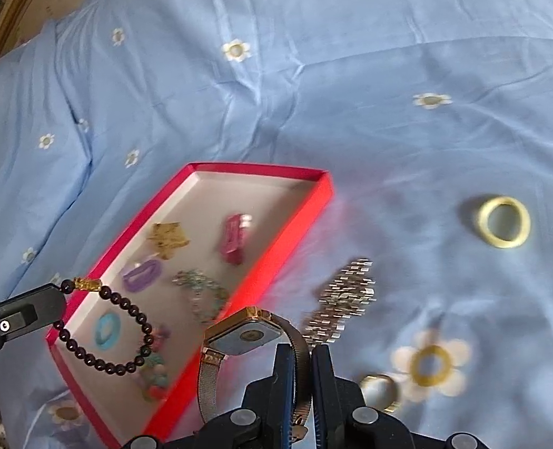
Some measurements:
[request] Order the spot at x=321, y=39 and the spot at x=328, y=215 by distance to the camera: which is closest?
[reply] spot at x=328, y=215
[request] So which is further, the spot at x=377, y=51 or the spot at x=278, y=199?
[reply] spot at x=377, y=51
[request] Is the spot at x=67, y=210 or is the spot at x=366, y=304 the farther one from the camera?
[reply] spot at x=67, y=210
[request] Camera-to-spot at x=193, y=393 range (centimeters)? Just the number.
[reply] 19.7
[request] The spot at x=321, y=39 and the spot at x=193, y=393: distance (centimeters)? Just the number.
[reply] 49.4
